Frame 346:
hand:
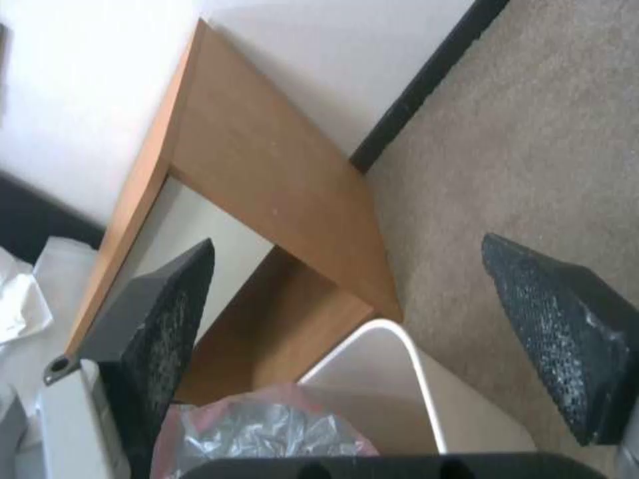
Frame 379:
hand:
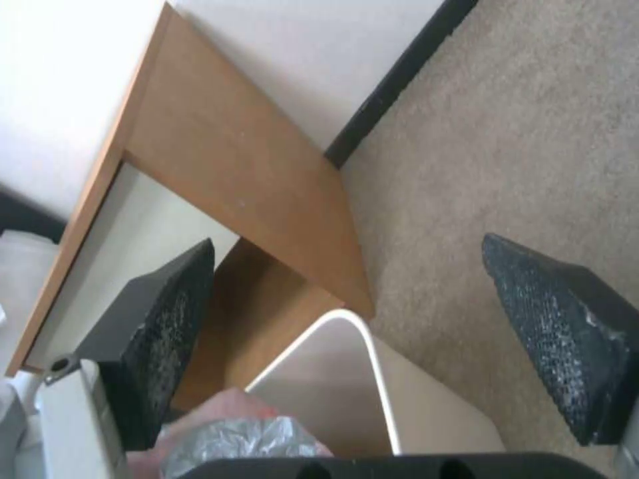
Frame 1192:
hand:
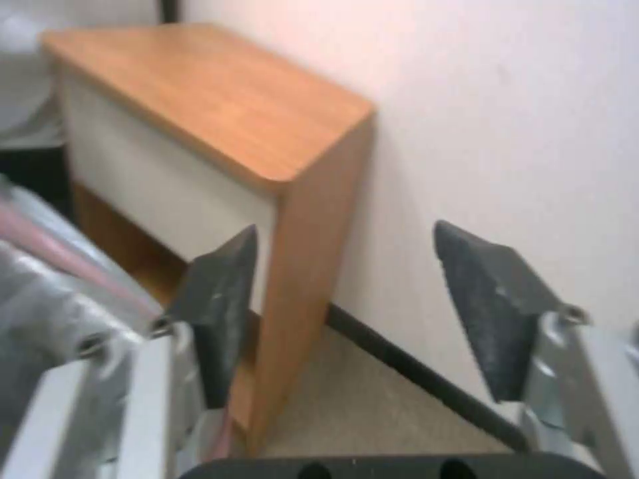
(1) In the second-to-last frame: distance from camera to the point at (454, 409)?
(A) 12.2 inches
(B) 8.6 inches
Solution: (A) 12.2 inches
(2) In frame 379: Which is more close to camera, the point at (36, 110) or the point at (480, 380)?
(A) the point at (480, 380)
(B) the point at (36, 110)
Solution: (A) the point at (480, 380)
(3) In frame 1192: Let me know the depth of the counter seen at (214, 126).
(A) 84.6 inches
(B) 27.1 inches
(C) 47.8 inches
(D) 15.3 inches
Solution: (D) 15.3 inches
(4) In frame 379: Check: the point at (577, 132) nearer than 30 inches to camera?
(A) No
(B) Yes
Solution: (B) Yes
